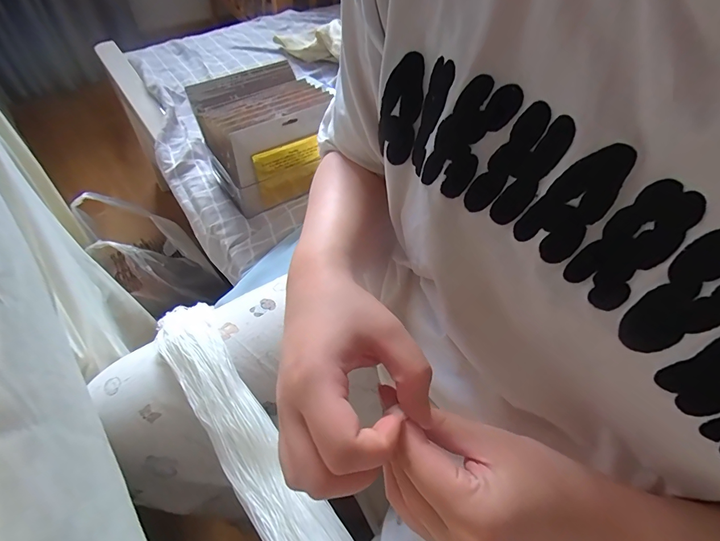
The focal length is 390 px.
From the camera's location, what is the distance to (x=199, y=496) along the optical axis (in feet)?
1.26

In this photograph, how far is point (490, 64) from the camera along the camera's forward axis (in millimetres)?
204

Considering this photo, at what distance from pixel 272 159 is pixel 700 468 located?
0.59 metres

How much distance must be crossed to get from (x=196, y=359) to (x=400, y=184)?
0.23 m

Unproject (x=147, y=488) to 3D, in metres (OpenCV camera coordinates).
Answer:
(-0.196, 0.201, 0.359)

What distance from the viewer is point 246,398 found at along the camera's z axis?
0.33 m

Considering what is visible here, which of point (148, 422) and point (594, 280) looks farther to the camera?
point (148, 422)

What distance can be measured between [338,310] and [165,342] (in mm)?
226

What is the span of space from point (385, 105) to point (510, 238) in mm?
121

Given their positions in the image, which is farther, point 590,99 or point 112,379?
point 112,379

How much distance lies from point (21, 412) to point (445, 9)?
29.1 cm

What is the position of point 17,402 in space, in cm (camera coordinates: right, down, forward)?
(-15.7, 6.1, 17.8)

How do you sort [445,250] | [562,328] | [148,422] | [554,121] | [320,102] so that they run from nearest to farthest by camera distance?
[554,121], [562,328], [445,250], [148,422], [320,102]

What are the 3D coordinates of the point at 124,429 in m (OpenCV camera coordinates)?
(-0.206, 0.139, 0.339)

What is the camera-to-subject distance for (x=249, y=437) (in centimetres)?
31.7

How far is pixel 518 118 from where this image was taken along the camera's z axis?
211 millimetres

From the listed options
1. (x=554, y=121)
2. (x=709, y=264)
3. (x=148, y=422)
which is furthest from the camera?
(x=148, y=422)

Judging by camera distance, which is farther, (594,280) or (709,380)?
(594,280)

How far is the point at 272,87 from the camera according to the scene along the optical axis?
67.7 cm

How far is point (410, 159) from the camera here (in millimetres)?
274

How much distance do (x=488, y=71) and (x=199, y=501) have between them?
0.44 meters

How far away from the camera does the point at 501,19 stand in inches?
7.64

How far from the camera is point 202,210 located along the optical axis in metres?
0.67
